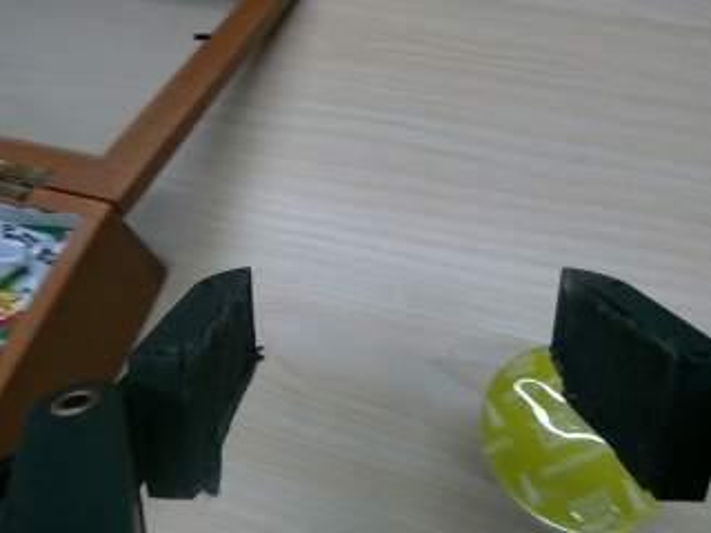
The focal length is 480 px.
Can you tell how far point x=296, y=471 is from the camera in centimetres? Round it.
17
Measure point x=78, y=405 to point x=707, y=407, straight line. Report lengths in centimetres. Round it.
9
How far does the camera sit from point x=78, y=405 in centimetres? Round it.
7
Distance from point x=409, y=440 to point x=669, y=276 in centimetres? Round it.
12
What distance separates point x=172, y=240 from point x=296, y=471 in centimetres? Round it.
11
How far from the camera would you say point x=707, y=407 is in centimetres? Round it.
7
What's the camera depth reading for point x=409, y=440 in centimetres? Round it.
17
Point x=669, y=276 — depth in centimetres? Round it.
19
